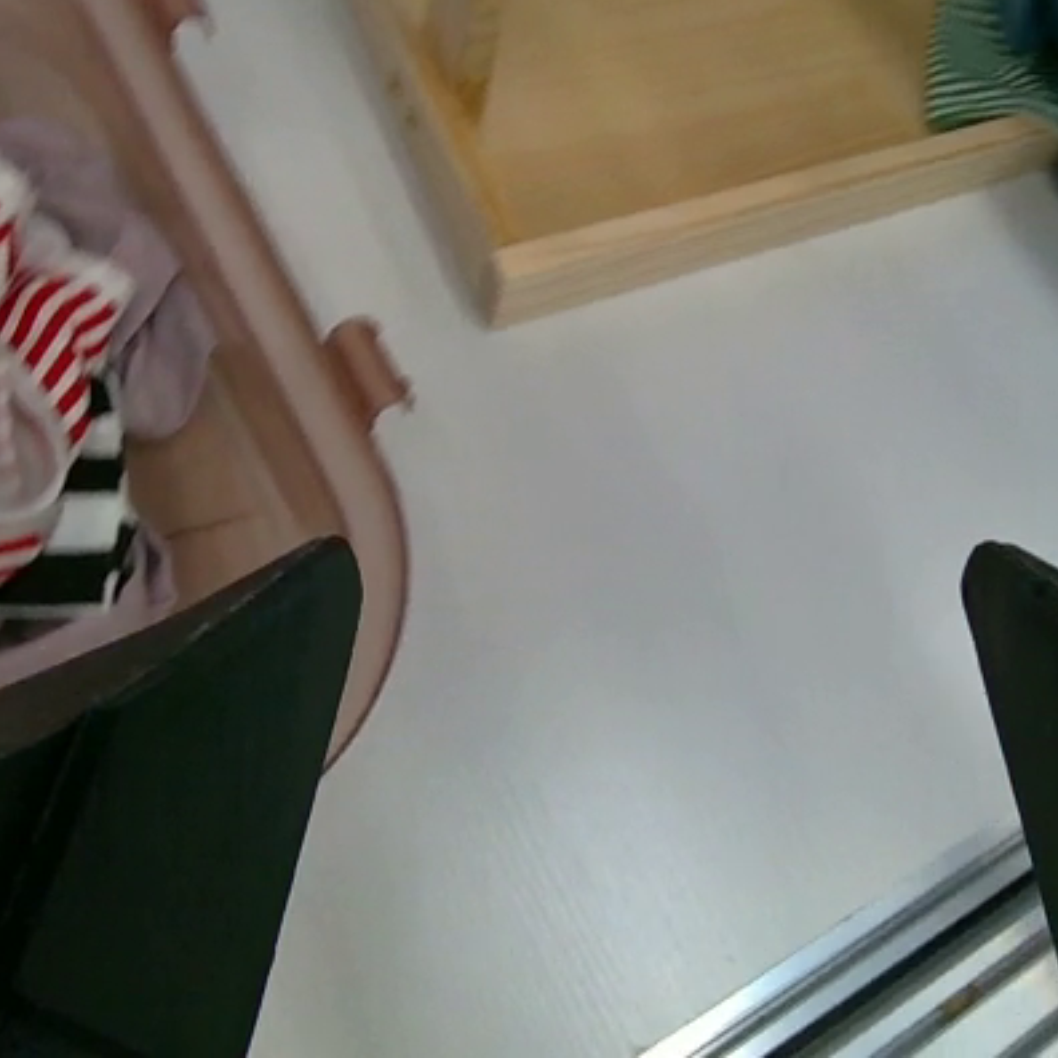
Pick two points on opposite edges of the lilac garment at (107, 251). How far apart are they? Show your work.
Physical size ≈ 13.2 cm
Opposite edges: (45, 120), (187, 417)
Apparent size = sqrt((187 - 45)^2 + (417 - 120)^2) = 329 px
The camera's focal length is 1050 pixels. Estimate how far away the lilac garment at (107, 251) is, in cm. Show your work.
Distance from the camera = focal length * physical size / apparent size = 1050 * 13.2 / 329 = 42.1 cm
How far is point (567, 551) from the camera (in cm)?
48.2
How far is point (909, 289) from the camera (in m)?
0.60
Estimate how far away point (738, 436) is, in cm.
53.2
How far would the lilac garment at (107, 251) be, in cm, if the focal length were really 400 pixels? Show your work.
Distance from the camera = focal length * physical size / apparent size = 400 * 13.2 / 329 = 16.0 cm
